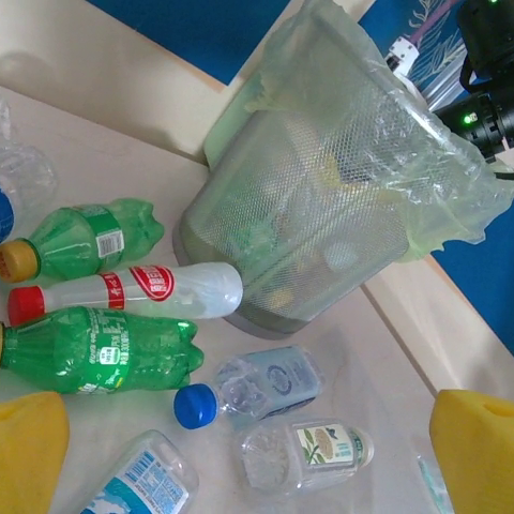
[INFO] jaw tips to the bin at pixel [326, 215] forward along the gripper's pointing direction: 11.6 inches
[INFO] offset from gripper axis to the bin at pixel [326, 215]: right: 2.9 inches; down: 2.4 inches
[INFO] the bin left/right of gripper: right
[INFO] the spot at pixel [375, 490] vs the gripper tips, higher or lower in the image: lower
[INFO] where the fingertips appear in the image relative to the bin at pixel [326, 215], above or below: below
